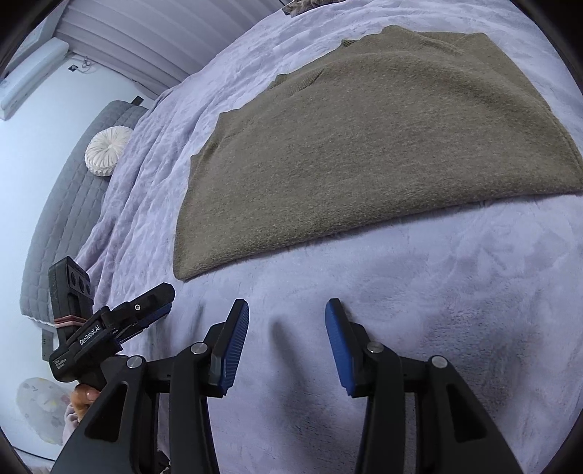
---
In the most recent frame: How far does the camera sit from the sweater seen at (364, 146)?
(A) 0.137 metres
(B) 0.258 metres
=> A
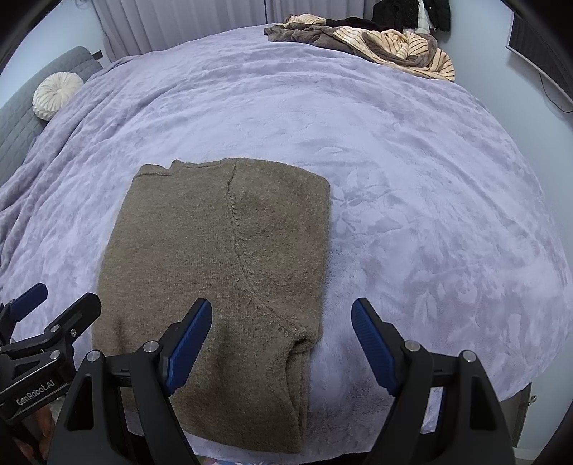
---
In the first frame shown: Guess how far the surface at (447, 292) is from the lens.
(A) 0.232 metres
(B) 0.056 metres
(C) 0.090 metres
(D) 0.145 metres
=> C
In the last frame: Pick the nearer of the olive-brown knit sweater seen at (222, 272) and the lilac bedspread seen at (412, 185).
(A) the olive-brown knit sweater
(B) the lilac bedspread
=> A
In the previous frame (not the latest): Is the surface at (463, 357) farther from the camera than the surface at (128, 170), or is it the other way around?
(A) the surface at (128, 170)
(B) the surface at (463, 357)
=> A
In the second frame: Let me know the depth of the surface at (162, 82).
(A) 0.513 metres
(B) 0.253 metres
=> A
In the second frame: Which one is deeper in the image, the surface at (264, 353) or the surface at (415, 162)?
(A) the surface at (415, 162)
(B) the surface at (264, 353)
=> A
